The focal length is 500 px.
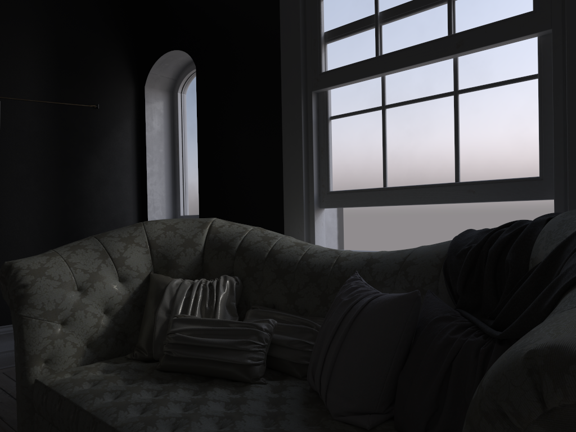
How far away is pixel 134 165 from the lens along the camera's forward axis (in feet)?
15.5

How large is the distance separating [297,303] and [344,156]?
3.50 ft

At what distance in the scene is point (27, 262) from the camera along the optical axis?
244 centimetres

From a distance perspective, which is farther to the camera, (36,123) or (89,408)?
(36,123)

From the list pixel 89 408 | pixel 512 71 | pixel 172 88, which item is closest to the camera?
pixel 89 408

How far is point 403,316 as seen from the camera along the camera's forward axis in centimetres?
159

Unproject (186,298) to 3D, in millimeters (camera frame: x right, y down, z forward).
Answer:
(-507, 365, 2491)

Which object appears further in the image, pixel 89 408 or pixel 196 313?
pixel 196 313

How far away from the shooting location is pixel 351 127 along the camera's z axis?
2.96m

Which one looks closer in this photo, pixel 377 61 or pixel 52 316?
pixel 52 316

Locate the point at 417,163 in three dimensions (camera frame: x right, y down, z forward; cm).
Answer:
(69, -33, 266)

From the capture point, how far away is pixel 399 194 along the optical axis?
2.71m

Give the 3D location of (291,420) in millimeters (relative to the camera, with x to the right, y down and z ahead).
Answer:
(10, 641, 1644)

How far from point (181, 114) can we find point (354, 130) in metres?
2.44

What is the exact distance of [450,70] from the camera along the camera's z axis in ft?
8.25

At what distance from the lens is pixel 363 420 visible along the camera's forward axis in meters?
1.56

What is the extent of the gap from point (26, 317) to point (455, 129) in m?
2.25

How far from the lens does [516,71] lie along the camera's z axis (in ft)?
7.52

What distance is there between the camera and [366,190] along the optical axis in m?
2.87

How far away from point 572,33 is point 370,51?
41.2 inches

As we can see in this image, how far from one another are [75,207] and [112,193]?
1.19 ft

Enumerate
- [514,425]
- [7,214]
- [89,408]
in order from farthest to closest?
[7,214] > [89,408] > [514,425]

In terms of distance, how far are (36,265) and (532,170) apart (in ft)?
7.80
